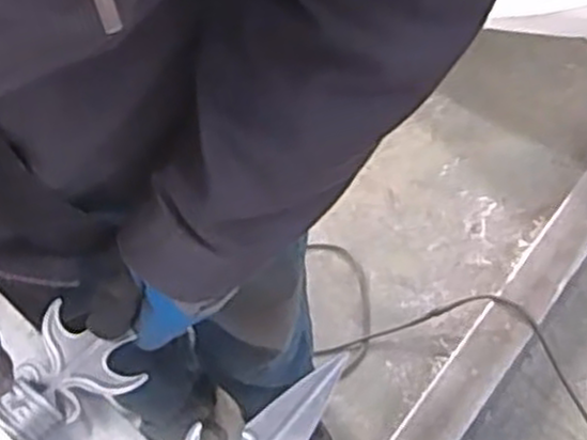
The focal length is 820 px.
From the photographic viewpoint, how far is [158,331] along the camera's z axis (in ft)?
1.724

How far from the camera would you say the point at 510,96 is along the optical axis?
151.0 cm

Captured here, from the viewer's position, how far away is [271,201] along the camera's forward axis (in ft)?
1.444

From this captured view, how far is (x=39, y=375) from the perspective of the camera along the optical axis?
53.4 cm

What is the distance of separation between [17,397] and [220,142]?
0.688 ft

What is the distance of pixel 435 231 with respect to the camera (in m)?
1.354

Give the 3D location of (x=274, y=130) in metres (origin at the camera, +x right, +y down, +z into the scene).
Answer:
(-0.009, -0.046, 0.417)

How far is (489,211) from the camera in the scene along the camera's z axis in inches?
53.30

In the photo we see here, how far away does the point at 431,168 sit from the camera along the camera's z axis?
4.620 ft

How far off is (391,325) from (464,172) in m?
0.305

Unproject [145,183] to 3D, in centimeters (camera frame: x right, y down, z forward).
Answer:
(-9.0, -2.3, 50.7)

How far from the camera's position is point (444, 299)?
129.7 cm

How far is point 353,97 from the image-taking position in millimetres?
400

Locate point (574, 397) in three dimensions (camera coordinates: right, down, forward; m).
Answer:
(0.410, 0.257, 1.176)
